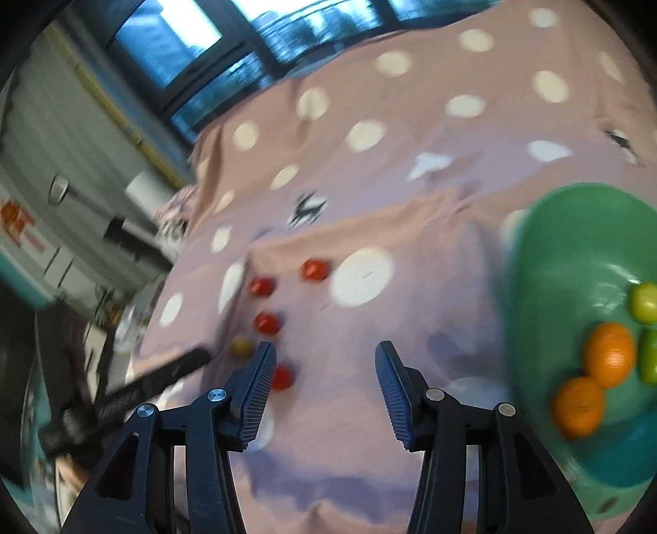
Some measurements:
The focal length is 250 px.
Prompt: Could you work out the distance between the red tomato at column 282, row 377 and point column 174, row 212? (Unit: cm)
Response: ~67.9 centimeters.

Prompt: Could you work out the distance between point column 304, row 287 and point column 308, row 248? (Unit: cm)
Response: ~4.9 centimeters.

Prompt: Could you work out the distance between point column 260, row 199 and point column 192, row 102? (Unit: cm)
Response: ~103.1 centimeters.

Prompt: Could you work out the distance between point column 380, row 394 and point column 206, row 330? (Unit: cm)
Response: ~25.9 centimeters.

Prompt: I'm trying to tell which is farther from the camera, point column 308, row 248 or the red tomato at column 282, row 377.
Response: Point column 308, row 248.

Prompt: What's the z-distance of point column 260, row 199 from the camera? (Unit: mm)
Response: ~501 millimeters.

